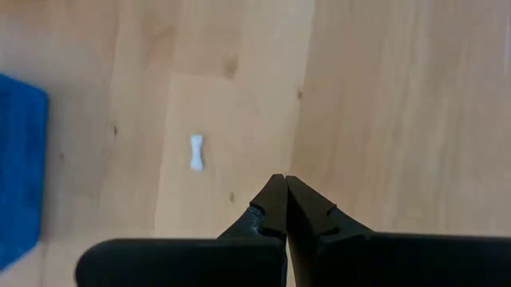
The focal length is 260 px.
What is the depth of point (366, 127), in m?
0.168
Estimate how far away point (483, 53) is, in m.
0.156
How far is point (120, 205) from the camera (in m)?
0.194
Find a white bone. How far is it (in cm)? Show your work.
Location: (196, 153)
Edge pixels: (196, 135), (196, 170)
Size in pixels = 170 − 135 = 35 px
Real size ≈ 2.5 cm
Distance from the camera = focal length × real size ÷ size in pixels = 260 × 2.5 ÷ 35 = 18.6 cm
